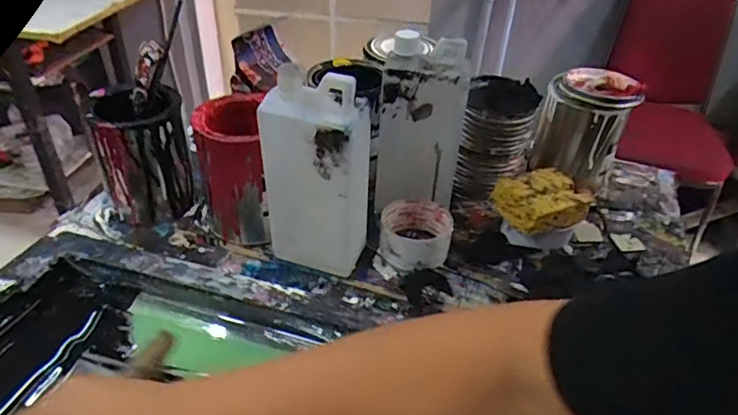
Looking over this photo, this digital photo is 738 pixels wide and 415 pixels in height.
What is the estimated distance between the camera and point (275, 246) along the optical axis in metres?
0.587

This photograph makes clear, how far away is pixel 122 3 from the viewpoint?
1.570 metres

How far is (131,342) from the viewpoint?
19.89 inches

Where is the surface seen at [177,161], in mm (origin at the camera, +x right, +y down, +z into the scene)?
(-234, -56, 640)

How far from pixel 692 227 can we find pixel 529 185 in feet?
5.782

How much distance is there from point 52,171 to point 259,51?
1.306m

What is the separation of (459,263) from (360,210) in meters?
0.151

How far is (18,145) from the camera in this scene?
173.2cm

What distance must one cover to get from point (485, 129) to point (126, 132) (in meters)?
0.416

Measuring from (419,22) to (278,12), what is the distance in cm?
60.0

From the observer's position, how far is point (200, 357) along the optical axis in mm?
496

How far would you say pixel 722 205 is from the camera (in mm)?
1966

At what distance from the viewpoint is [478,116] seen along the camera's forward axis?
633mm

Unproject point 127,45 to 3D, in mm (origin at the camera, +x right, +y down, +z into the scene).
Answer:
(-897, -602, 1942)

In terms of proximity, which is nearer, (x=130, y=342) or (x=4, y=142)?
(x=130, y=342)

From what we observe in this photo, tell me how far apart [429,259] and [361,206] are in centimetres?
10.7

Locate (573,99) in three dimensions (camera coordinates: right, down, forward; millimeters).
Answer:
(261, -137, 666)

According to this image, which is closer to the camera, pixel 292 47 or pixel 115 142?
pixel 115 142

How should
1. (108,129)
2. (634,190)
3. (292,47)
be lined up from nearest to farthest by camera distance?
(108,129) < (634,190) < (292,47)

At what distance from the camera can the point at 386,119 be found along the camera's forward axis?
59.3 cm

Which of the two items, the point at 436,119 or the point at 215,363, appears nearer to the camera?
the point at 215,363

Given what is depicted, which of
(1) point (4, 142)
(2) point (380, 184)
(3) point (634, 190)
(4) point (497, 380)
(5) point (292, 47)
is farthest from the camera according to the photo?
(5) point (292, 47)

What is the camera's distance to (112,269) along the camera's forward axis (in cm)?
55.4
